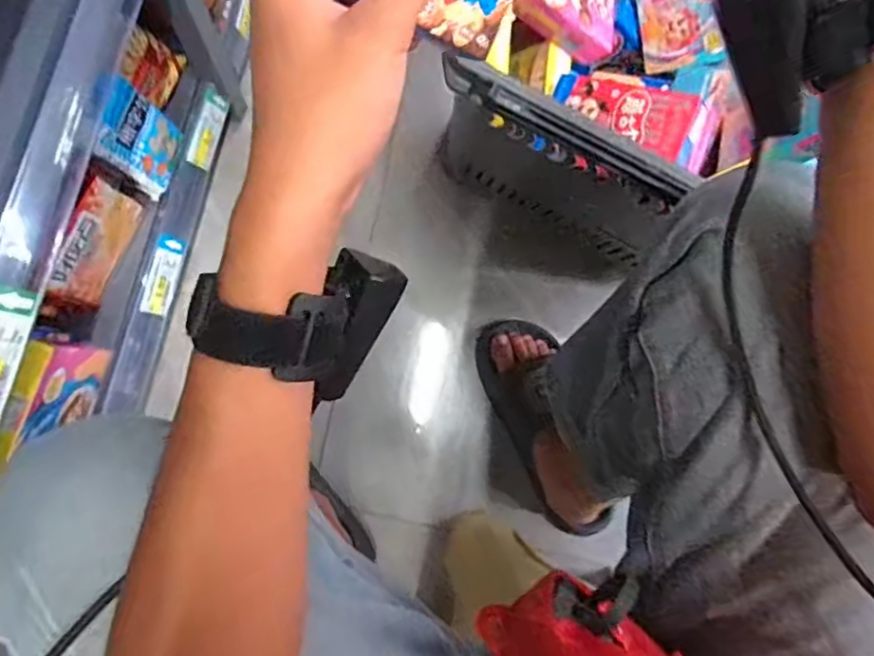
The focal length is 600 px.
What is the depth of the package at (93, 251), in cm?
63.2
